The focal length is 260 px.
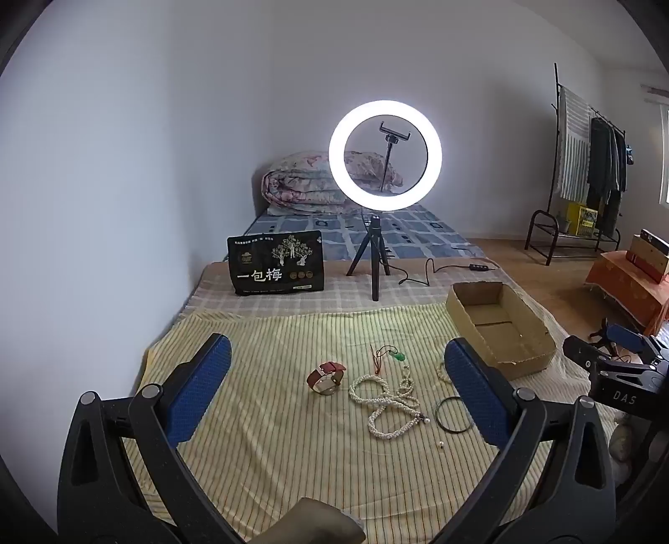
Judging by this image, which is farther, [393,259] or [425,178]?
[393,259]

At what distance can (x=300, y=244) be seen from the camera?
61.8 centimetres

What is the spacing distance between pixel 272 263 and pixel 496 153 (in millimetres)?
1974

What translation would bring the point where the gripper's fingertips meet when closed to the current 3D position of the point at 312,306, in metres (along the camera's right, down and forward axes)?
(-0.053, 0.062, 0.459)

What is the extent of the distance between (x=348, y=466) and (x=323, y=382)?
15.0 centimetres

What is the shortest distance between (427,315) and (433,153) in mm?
368

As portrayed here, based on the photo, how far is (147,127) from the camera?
1.213 feet

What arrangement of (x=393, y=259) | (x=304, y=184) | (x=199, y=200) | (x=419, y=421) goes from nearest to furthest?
(x=419, y=421) → (x=199, y=200) → (x=393, y=259) → (x=304, y=184)

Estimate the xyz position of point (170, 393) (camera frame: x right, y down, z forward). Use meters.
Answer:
(-0.056, 0.044, 0.065)

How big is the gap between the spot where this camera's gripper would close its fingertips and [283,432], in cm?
27.9

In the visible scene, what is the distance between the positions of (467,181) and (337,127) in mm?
1672

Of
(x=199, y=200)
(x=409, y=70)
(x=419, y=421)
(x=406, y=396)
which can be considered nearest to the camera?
(x=419, y=421)

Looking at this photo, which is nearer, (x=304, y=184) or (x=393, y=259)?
(x=393, y=259)

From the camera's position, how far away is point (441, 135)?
1.596 metres

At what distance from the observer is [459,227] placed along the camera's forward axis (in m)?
1.932

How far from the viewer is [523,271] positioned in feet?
4.680

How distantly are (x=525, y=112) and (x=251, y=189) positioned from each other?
2.226 meters

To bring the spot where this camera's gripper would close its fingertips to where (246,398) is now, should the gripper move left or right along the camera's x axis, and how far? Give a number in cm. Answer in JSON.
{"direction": "left", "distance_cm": 14.0}

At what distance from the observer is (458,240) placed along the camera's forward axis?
3.441ft

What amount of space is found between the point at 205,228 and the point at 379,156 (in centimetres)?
94.6

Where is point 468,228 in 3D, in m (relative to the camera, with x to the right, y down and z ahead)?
(1.108, -0.298, 1.934)

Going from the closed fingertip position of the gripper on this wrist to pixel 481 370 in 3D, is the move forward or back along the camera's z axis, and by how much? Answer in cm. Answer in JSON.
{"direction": "back", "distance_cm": 5.1}

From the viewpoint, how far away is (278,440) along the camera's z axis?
11.52 inches

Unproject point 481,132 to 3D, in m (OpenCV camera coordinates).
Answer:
(1.121, -1.013, 1.566)

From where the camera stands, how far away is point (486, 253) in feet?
5.515

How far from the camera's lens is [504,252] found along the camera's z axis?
1709 mm

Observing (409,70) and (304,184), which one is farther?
(409,70)
